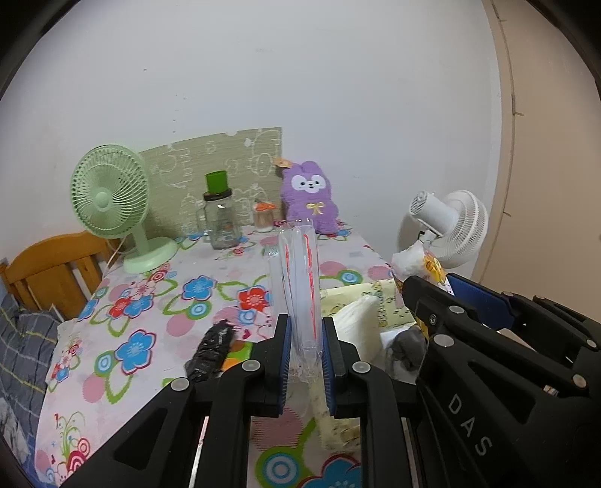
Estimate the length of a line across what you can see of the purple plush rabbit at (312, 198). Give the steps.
True size ~ 11.9 cm
Opposite edges: (286, 205), (330, 194)
Size in pixels = sqrt((330 - 286)**2 + (205 - 194)**2) = 45 px
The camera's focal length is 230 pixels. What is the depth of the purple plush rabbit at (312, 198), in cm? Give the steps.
Depth = focal length * true size / size in pixels = 230 * 11.9 / 45 = 60.8 cm
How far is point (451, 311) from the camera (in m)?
0.08
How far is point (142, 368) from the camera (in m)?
0.25
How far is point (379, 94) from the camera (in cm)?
56.3
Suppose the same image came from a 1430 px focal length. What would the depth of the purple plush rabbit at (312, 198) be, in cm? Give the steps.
Depth = focal length * true size / size in pixels = 1430 * 11.9 / 45 = 378.2 cm
